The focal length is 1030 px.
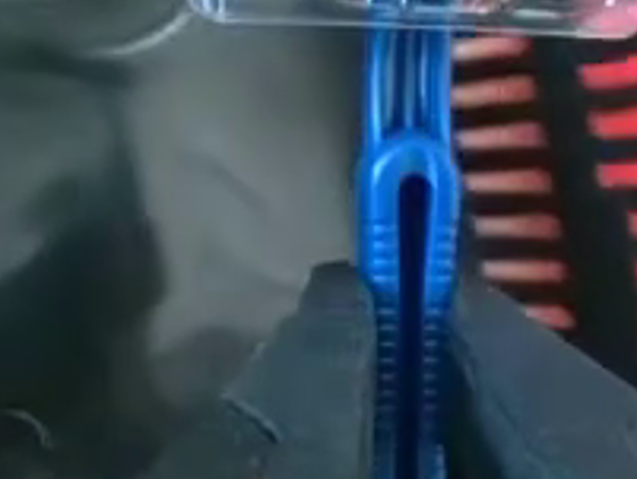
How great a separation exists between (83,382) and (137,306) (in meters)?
0.012

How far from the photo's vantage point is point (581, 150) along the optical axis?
146mm

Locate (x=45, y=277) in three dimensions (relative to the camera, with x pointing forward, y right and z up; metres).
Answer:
(0.138, -0.037, -0.005)

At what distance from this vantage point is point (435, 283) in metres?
0.100

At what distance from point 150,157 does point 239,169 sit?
0.044 ft

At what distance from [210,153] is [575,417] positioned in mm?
85

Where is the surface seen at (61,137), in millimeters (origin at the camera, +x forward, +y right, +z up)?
(140, -35, 14)

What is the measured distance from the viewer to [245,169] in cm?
15.1

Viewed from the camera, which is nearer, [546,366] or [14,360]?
[546,366]

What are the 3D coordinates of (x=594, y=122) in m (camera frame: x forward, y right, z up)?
(0.143, 0.038, 0.017)

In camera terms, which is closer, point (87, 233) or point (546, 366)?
point (546, 366)

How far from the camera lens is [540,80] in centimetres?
15.0

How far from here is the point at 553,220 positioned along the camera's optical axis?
153 millimetres

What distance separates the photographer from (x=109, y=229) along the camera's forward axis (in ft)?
0.466

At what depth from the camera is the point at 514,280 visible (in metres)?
0.163

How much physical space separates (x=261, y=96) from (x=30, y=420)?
2.18 inches

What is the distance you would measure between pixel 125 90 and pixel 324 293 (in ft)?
0.190

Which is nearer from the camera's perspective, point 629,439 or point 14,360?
point 629,439

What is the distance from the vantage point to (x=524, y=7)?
0.319 feet

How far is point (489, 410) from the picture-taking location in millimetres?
80

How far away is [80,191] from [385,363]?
5.9 centimetres
